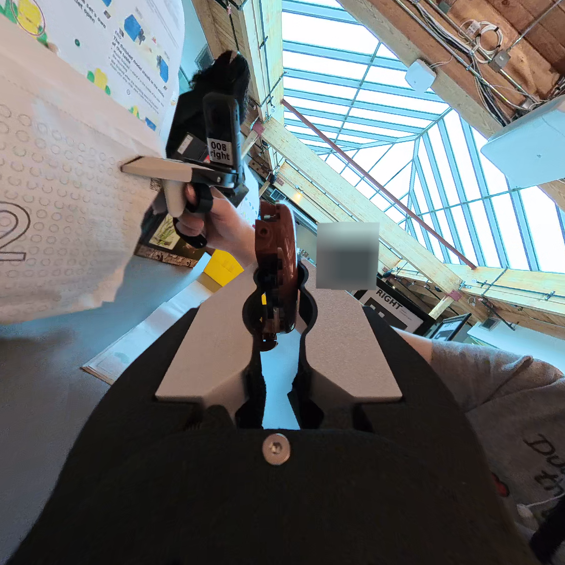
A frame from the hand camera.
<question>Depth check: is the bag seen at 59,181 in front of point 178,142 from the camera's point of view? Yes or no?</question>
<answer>yes</answer>
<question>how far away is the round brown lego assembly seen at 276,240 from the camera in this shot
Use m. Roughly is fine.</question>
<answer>0.11 m</answer>
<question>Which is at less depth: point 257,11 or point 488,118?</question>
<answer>point 488,118</answer>
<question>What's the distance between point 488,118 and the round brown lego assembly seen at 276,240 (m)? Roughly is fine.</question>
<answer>3.06 m</answer>
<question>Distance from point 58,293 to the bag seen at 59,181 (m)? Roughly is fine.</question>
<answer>0.09 m</answer>
